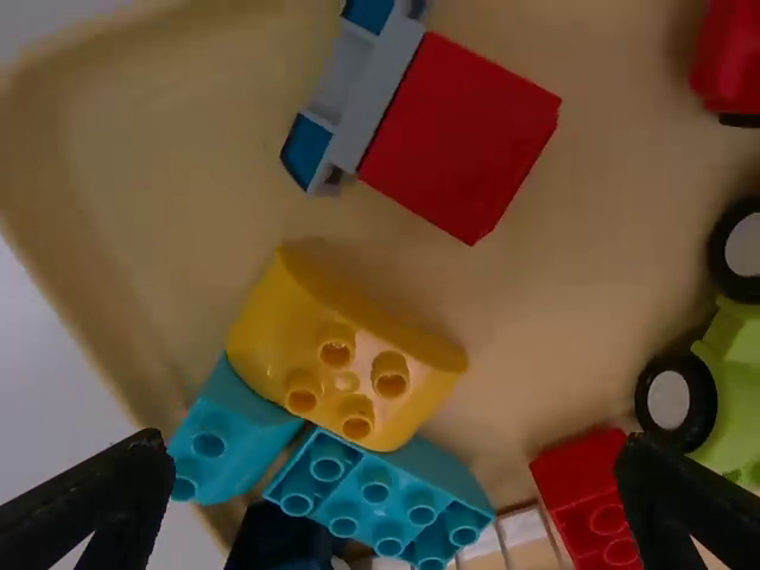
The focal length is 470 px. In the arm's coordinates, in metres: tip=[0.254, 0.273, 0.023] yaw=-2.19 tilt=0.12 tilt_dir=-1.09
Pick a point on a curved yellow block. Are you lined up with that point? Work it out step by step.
Curved yellow block: pixel (339, 363)
Going straight down, the gripper lands at: (386, 384)
Gap right in the image ~ -0.012 m
Gap up in the image ~ 0.006 m
Image right, in the arm's axes = (cos(yaw), sin(yaw)) = (cos(-2.19), sin(-2.19)) = (-0.580, -0.814)
Image up, in the arm's axes = (-sin(yaw), cos(yaw)) = (0.814, -0.580)
Move = gap right * image right + gap up * image up = -0.012 * (-0.580, -0.814) + 0.006 * (0.814, -0.580) = (0.012, 0.006) m
Goal = tip + move = (0.254, 0.273) + (0.012, 0.006) = (0.266, 0.279) m
Length of the move = sqrt(0.012**2 + 0.006**2) = 0.013 m
Lined up (within 0.02 m)? 0.013 < 0.02, so yes
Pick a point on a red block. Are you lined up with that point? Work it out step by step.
Red block: pixel (461, 137)
Going straight down, the gripper lands at: (386, 384)
Gap right in the image ~ 0.015 m
Gap up in the image ~ 0.062 m
Image right, in the arm's axes = (cos(yaw), sin(yaw)) = (cos(-2.19), sin(-2.19)) = (-0.580, -0.814)
Image up, in the arm's axes = (-sin(yaw), cos(yaw)) = (0.814, -0.580)
Move = gap right * image right + gap up * image up = 0.015 * (-0.580, -0.814) + 0.062 * (0.814, -0.580) = (0.042, -0.048) m
Goal = tip + move = (0.254, 0.273) + (0.042, -0.048) = (0.296, 0.225) m
Length of the move = sqrt(0.042**2 + (-0.048)**2) = 0.064 m
Lined up (within 0.02 m)? 0.064 >= 0.02, so no
